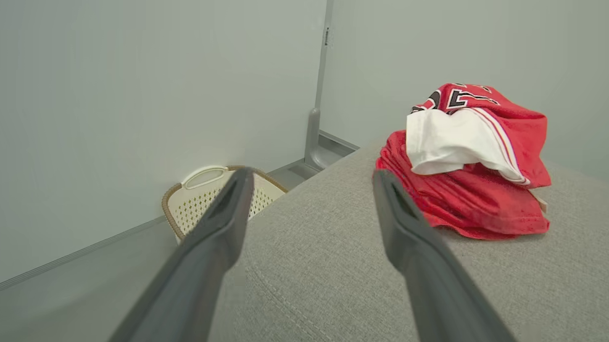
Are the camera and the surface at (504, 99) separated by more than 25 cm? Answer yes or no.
yes

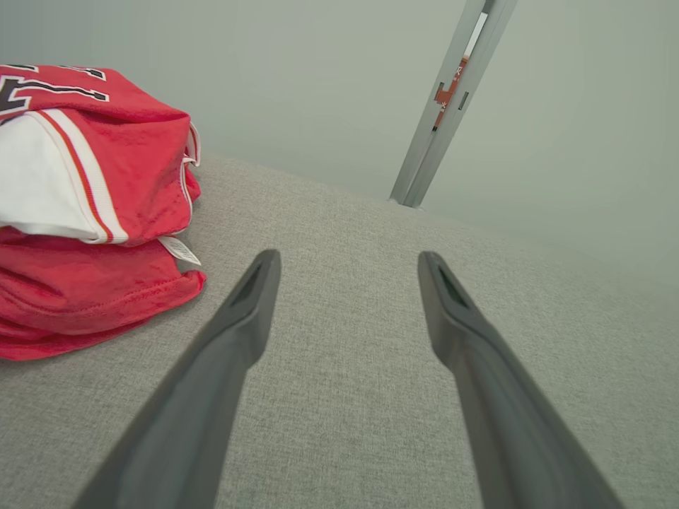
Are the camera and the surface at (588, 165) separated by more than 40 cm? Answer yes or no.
yes

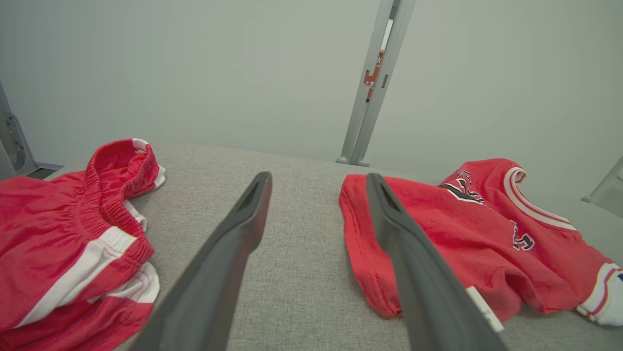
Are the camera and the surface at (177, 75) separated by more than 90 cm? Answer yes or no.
no

